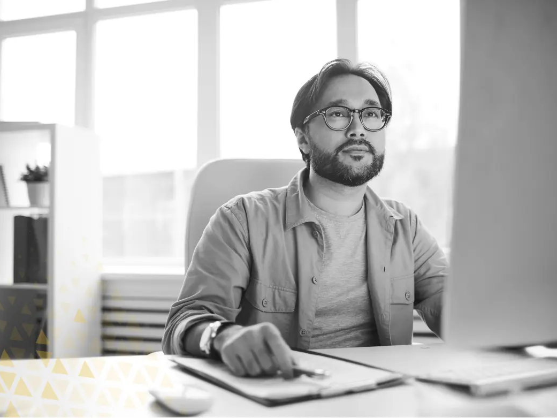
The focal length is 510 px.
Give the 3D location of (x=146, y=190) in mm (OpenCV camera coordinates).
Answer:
(-751, -106, 2924)

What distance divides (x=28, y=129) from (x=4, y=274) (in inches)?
29.6

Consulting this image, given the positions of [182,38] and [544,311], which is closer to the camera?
[544,311]

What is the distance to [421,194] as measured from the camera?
8.52 feet

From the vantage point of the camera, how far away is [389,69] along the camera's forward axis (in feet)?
8.74

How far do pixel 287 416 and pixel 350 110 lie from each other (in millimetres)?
943

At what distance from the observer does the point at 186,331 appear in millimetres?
896

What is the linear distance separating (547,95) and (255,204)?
0.92 meters

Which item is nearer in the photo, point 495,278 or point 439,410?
point 495,278

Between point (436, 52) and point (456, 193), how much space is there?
2515 mm

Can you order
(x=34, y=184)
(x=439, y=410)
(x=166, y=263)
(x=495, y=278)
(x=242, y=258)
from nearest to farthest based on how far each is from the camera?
(x=495, y=278) → (x=439, y=410) → (x=242, y=258) → (x=34, y=184) → (x=166, y=263)

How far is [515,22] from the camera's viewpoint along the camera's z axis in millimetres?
336

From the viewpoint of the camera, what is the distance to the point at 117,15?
293 centimetres

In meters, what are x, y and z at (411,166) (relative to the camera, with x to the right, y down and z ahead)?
(0.67, -0.21, 2.60)

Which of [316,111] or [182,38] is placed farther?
[182,38]

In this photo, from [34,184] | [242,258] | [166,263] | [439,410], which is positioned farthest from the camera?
[166,263]

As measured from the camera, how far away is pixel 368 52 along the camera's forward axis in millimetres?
2644

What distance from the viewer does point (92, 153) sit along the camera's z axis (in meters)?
2.66

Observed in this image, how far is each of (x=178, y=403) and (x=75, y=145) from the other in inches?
89.3

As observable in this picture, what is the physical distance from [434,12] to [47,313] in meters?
2.41

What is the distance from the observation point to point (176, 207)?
2878 mm

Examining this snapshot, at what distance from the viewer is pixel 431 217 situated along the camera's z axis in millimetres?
2596

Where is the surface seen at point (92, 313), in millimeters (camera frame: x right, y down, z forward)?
(-946, 534, 2622)
